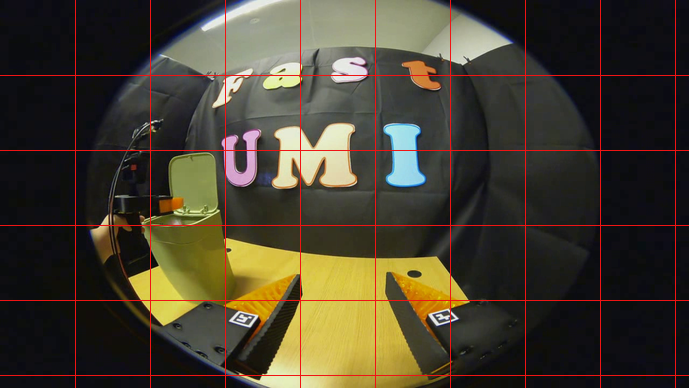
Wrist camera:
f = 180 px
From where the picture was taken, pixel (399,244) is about seventy centimetres away.
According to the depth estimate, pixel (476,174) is sixty-three centimetres from the camera.
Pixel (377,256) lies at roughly seventy-two centimetres from the camera.
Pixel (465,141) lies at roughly sixty-two centimetres from the camera.
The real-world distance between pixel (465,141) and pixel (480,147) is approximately eleven centimetres.
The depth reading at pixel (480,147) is sixty-two centimetres.
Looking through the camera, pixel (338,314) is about thirty-six centimetres away.
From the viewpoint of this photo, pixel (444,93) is sixty-one centimetres away.
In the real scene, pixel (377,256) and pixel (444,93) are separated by ninety-nine centimetres, point to point.
